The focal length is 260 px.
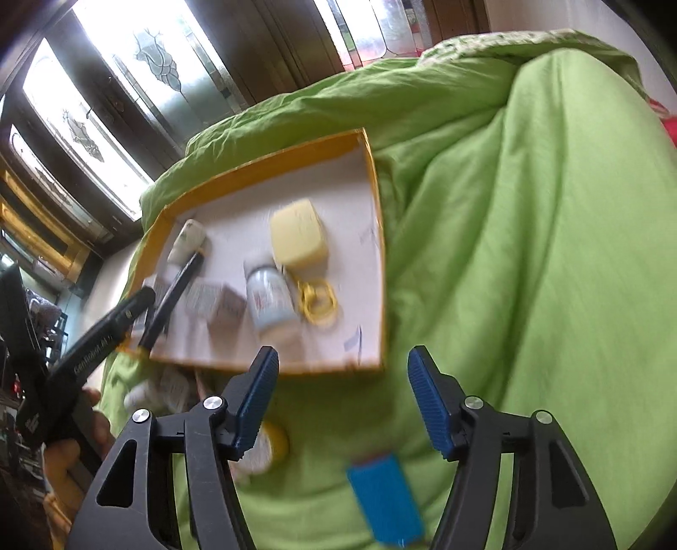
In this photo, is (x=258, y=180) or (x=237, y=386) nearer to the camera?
(x=237, y=386)

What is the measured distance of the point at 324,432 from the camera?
16.2 cm

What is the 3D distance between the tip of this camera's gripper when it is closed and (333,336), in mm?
59

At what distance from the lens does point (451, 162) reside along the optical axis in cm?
20.4

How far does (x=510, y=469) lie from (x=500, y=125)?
29.1 cm

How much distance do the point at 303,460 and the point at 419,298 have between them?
5.96 inches

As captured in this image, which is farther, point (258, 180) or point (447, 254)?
point (258, 180)

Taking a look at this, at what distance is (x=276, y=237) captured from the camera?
0.738 ft

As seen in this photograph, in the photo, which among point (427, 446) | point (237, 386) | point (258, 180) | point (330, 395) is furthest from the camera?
point (258, 180)

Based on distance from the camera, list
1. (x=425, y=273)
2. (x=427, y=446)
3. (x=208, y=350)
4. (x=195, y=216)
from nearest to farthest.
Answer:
1. (x=427, y=446)
2. (x=425, y=273)
3. (x=208, y=350)
4. (x=195, y=216)

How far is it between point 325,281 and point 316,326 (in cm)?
3.8

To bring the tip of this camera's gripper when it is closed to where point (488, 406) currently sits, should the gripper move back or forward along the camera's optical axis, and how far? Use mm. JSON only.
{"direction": "back", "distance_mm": 61}

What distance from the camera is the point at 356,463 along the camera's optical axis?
5.71 inches

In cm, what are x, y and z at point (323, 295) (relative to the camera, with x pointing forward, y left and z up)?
(20.5, 1.4, -0.7)

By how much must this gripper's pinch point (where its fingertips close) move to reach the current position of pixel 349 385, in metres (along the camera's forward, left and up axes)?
(0.042, -0.005, -0.032)

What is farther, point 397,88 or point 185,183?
point 185,183

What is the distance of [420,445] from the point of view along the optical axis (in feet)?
0.44

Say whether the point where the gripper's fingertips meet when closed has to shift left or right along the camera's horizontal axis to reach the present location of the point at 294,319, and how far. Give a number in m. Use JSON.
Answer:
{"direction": "left", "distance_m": 0.034}

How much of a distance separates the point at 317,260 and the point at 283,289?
0.04 metres

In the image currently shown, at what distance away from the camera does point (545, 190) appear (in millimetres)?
139

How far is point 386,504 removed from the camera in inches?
4.53

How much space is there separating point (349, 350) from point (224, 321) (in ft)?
0.35

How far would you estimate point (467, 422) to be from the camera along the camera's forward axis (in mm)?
67

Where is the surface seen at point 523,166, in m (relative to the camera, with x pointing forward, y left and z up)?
(0.152, -0.145, 0.095)

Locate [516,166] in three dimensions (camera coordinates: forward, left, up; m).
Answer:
(0.154, -0.137, 0.094)

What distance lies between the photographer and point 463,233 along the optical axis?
0.612ft

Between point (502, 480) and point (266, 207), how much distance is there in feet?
1.07
